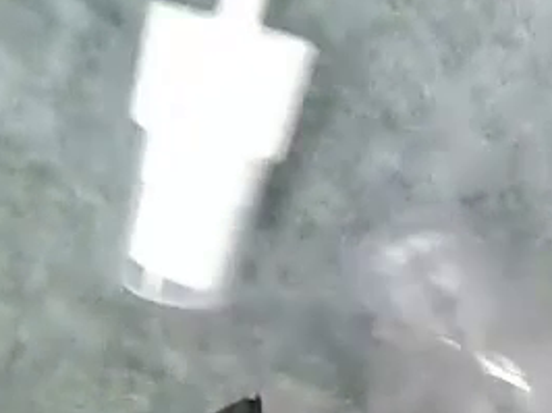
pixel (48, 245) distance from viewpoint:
15.3 cm.
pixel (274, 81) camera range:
13.4 cm.
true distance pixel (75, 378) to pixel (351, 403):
4.8 cm.
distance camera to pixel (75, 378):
15.8 cm.
